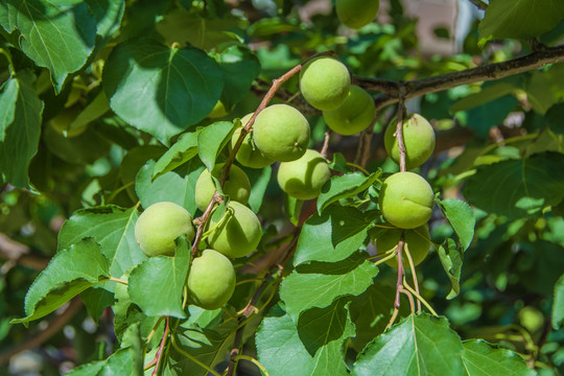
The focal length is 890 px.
Operator: In the real world, how long is the cluster of green fruit seen at (407, 192)?
Robot: ~89 mm
Operator: What's the minimum gripper opening that fits around the green leaf seen at (161, 86)?
Robot: ~82 mm
Operator: Which is closest to the camera between the unripe fruit seen at (163, 228) and the green leaf seen at (161, 86)?
Robot: the unripe fruit
Operator: How broad is the unripe fruit seen at (163, 228)?
Robot: ~34 mm
Operator: Say the depth of the cluster of green fruit seen at (407, 192).
Robot: ~524 mm
